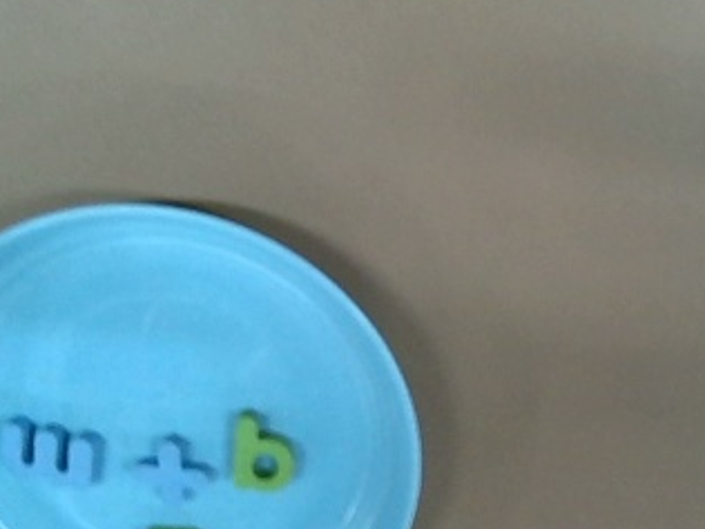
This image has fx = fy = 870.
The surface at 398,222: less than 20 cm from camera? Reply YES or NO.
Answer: NO
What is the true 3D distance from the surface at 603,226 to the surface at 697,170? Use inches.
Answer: Just about 1.6 in.
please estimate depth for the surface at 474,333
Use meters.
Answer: Depth: 0.342 m.
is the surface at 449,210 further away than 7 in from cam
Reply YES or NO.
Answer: YES
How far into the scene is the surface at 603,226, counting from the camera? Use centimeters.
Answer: Approximately 32.7 cm.
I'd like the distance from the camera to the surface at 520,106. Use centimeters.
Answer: The surface at 520,106 sits about 31.6 cm away.
